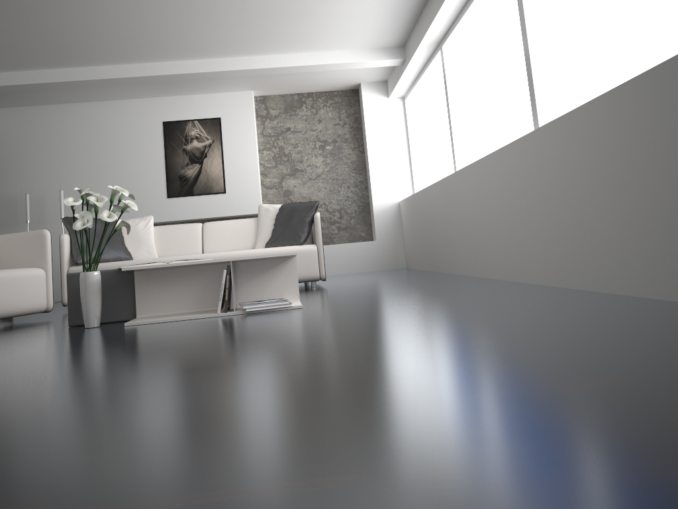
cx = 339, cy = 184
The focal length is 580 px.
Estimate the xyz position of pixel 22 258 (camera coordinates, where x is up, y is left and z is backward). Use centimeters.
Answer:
(-56, 237, -436)

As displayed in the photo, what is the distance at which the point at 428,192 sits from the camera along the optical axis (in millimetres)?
5960

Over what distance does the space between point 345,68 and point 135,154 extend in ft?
9.77

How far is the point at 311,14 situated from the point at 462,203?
2246 millimetres

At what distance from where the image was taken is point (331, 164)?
7947 millimetres

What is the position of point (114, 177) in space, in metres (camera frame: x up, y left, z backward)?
(0.08, 2.87, -7.45)

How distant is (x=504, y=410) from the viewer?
1.01 m

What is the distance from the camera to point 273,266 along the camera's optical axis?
3568 millimetres

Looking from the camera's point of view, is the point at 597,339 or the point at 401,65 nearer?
the point at 597,339

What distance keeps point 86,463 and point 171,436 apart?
15 centimetres

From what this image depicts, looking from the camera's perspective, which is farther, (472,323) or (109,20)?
(109,20)

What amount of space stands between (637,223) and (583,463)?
1.85m

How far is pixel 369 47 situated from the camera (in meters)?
6.46

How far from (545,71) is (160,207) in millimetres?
5272

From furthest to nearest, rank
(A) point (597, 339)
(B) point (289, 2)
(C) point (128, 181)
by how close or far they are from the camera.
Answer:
(C) point (128, 181)
(B) point (289, 2)
(A) point (597, 339)

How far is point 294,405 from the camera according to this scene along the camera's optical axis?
1174 millimetres

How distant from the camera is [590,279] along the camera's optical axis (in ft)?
9.12

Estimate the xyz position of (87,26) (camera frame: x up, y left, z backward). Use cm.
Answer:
(142, 226, -525)

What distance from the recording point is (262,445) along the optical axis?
3.08 ft

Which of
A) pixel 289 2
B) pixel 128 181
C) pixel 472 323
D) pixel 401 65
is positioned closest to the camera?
pixel 472 323

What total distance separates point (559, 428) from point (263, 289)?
2.78 metres

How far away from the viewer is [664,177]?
216 centimetres

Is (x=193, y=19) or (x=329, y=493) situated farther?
(x=193, y=19)
